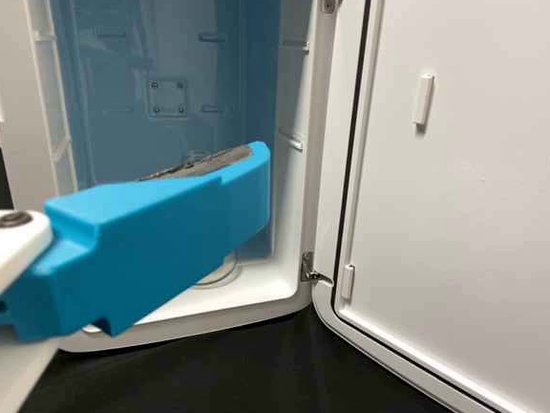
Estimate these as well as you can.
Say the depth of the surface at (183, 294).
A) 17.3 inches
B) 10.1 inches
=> A) 17.3 inches
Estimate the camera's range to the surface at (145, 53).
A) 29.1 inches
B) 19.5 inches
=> B) 19.5 inches
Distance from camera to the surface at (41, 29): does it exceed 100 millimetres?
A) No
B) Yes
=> B) Yes
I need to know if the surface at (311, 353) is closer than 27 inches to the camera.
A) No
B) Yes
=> B) Yes
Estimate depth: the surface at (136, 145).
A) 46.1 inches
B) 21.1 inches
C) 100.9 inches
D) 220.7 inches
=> B) 21.1 inches
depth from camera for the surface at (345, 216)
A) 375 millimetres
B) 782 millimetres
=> A) 375 millimetres
